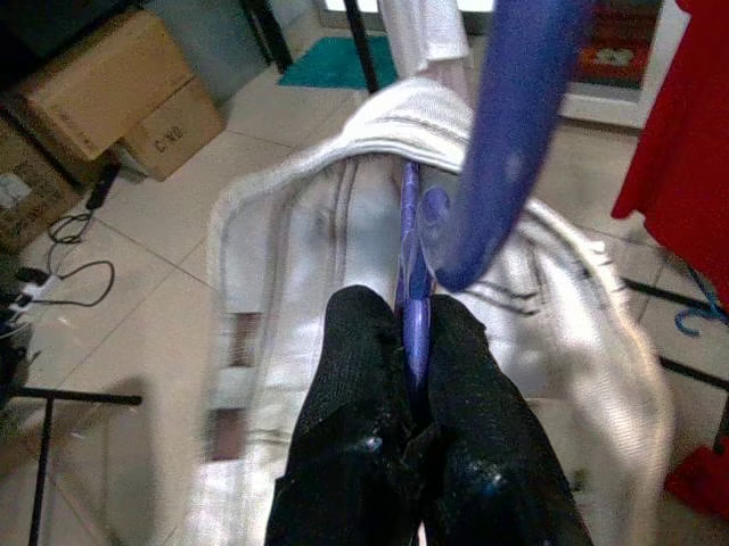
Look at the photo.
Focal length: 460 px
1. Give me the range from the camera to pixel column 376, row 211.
143 millimetres.
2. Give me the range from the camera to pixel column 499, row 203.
69 millimetres.
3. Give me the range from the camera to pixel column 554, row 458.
60 millimetres.
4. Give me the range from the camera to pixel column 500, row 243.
70 millimetres.
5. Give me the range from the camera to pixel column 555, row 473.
58 millimetres.
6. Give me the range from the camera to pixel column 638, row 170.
679 millimetres.
